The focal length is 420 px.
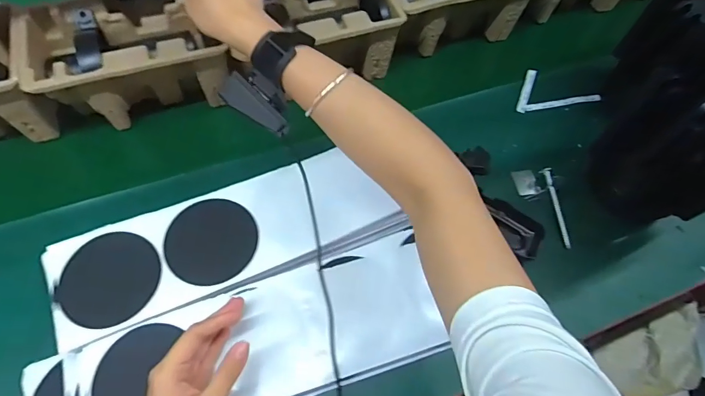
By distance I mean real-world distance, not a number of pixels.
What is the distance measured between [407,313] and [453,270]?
0.154 meters

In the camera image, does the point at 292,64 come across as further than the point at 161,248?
No

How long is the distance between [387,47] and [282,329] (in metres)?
0.390

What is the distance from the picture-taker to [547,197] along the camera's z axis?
1.711 ft

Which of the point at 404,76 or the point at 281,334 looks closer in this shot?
the point at 281,334

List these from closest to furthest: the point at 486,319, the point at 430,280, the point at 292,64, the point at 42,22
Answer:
the point at 486,319, the point at 430,280, the point at 292,64, the point at 42,22

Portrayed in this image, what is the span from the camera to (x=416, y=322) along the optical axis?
412 mm

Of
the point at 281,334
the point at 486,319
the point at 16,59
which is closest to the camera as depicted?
the point at 486,319

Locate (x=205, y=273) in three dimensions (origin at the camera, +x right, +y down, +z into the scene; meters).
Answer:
(-0.147, 0.075, 0.417)

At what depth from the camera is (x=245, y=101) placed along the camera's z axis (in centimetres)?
38.9

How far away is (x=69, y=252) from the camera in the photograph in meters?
0.419

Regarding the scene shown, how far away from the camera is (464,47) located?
2.216 ft

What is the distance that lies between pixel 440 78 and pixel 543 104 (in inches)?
6.28

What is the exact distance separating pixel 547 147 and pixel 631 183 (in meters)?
0.124

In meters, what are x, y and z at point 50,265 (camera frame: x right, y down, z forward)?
(-0.298, 0.067, 0.411)

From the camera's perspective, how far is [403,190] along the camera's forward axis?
330 mm

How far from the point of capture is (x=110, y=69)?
0.469m

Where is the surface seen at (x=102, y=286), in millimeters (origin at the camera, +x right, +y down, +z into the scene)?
(-246, 87, 410)

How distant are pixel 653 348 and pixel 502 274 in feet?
2.324

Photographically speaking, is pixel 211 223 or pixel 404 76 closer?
pixel 211 223

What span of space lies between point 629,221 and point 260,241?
1.403 feet

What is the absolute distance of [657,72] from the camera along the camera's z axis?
0.455 meters

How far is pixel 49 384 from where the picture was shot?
39.7cm
